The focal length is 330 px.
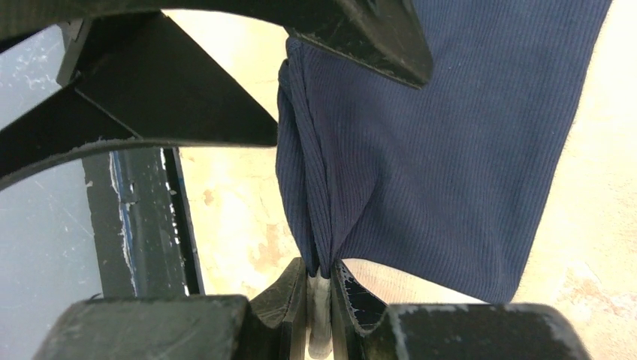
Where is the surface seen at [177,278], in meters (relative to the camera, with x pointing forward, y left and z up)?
(0.274, 0.124, -0.080)

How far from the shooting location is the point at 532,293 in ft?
0.536

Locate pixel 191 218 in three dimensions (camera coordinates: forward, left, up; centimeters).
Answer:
(27.2, 11.1, -2.9)

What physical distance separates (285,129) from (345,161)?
0.109 ft

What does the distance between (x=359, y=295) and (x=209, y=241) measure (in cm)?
19.8

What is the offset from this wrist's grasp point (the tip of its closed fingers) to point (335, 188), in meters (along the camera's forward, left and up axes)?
(0.004, -0.007, 0.034)

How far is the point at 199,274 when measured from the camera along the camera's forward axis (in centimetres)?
26.9

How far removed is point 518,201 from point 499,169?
0.018m

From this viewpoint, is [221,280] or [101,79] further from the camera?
[221,280]

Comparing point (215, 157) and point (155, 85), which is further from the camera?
point (215, 157)

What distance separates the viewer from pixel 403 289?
0.631 feet

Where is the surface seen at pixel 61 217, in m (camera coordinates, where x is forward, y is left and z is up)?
(0.342, 0.278, -0.036)

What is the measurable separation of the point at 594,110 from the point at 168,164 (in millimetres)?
289

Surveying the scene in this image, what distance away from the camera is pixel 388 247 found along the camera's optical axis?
0.564 ft

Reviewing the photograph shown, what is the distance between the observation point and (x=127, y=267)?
296 mm

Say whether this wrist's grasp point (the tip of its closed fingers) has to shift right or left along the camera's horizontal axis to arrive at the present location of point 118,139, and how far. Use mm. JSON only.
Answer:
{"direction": "left", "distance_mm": 73}

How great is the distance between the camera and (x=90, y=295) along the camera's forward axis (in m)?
0.325

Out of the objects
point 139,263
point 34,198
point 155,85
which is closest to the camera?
point 155,85

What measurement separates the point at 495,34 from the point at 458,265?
0.382 ft

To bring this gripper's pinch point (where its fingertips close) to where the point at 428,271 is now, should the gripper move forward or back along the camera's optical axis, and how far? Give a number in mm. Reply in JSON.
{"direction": "forward", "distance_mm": 21}

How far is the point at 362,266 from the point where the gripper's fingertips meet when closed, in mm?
64

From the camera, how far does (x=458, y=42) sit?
166 millimetres

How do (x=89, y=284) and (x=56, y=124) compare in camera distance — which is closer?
(x=56, y=124)

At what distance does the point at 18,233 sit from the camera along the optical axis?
38.5 centimetres

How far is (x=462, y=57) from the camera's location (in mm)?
166

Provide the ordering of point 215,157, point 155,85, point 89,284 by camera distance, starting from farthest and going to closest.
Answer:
point 89,284 > point 215,157 > point 155,85

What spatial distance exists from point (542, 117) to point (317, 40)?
5.13 inches
